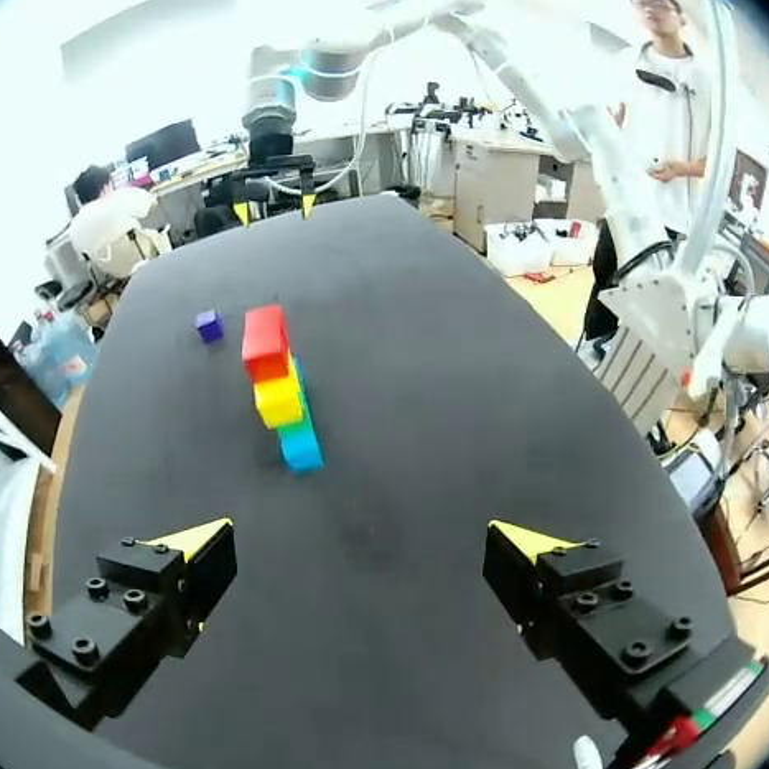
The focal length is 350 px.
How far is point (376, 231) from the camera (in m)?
0.627
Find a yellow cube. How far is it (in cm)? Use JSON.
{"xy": [279, 399], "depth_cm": 26.2}
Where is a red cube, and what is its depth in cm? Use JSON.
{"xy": [267, 349], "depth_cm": 25.1}
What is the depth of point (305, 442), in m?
0.299
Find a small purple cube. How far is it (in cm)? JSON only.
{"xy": [208, 325], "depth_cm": 43.9}
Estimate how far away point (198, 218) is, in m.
2.001
